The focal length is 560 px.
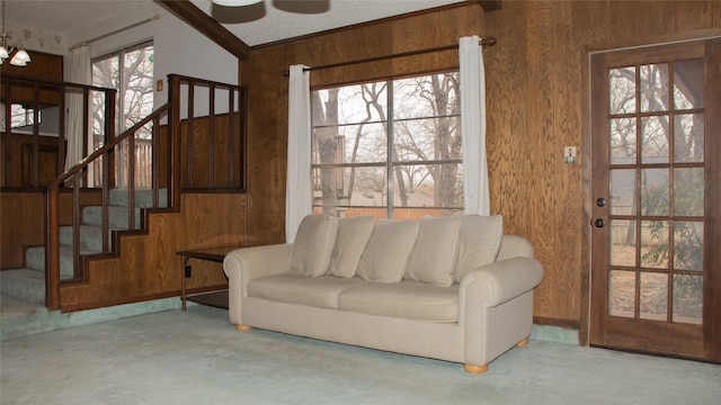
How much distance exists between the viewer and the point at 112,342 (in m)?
3.88

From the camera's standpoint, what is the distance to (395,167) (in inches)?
193

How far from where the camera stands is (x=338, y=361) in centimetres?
343

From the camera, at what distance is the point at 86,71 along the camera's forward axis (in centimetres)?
761

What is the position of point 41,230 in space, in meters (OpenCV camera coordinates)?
(-3.14, 0.27, 5.50)

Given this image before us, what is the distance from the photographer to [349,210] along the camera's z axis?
5176 mm

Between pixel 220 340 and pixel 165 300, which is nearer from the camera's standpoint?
pixel 220 340

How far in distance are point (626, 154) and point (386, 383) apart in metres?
2.18

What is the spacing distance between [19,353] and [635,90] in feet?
14.2

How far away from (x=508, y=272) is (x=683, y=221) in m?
1.20

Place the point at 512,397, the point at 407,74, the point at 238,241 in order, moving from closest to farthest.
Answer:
the point at 512,397
the point at 407,74
the point at 238,241

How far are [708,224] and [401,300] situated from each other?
193cm

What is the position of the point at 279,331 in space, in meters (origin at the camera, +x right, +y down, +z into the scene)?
(-0.57, 0.91, 3.95)

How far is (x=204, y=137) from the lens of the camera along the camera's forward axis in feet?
20.1

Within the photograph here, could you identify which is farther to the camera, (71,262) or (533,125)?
(71,262)

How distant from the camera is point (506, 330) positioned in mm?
3344

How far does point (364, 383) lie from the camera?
304 cm

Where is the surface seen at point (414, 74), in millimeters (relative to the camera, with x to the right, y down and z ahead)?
(442, -1057, 4625)

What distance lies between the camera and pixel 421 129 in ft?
15.9

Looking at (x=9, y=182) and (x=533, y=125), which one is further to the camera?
(x=9, y=182)

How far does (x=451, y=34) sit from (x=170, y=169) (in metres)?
2.71

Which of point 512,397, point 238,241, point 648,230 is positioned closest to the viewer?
point 512,397

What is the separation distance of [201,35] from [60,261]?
2.88 metres
